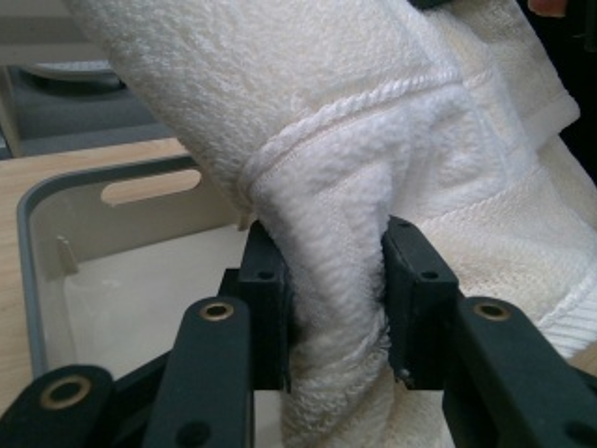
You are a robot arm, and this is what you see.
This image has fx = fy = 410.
Can you tell how far the point at (553,394) is from the camera?
Roughly 2.1 inches
What's the z-distance of the point at (385,316) from the camera?
Roughly 3.6 inches
Of the point at (53,36) and the point at (439,320), which lies nearer to the camera?
The point at (439,320)
